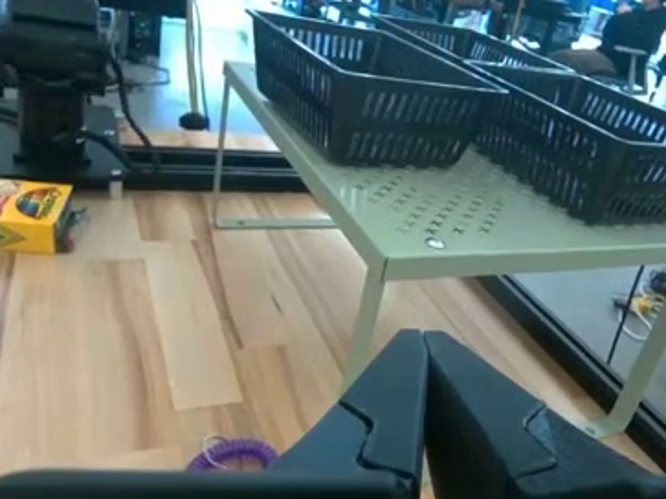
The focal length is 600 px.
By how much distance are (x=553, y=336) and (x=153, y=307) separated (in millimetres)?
313

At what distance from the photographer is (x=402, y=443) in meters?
0.065

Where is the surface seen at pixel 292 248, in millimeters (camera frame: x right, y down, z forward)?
(-37, -1, 557)

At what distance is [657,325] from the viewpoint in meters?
0.373

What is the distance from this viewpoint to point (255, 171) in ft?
2.160

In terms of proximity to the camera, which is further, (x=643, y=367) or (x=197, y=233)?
(x=197, y=233)

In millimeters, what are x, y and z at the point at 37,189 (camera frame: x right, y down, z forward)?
(-246, -50, 512)

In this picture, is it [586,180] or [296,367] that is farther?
[296,367]

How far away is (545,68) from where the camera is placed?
0.431 meters

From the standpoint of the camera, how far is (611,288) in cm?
247.7

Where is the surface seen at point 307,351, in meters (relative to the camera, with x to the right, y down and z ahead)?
(-0.018, 0.073, 0.426)

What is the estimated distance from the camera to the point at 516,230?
0.296 meters

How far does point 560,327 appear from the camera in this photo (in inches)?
18.71

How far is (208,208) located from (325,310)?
19.3 cm

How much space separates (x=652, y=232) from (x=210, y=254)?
1.140 feet

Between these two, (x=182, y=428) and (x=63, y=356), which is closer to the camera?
(x=182, y=428)

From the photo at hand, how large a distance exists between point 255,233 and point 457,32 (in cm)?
26.9

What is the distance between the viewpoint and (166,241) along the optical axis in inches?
20.75

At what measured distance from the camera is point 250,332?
17.12 inches

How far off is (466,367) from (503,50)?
49.2 cm

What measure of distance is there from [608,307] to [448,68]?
2.227 meters

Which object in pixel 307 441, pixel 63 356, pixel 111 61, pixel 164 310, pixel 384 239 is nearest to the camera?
pixel 307 441

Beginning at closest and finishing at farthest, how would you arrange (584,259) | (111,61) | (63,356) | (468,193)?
1. (584,259)
2. (468,193)
3. (63,356)
4. (111,61)
